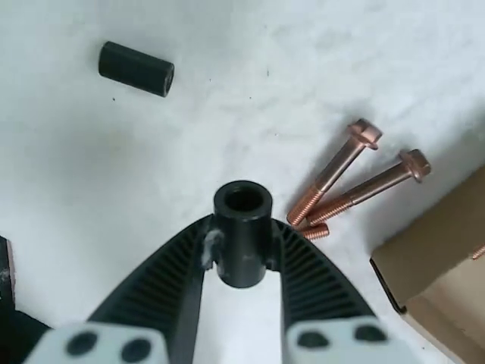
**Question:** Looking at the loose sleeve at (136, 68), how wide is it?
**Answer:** 2 cm

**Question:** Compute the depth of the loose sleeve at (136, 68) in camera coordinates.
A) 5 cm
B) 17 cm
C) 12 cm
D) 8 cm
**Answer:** B

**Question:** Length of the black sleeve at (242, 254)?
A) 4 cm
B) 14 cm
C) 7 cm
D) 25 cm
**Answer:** A

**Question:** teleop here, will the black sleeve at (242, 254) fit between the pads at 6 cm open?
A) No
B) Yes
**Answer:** B

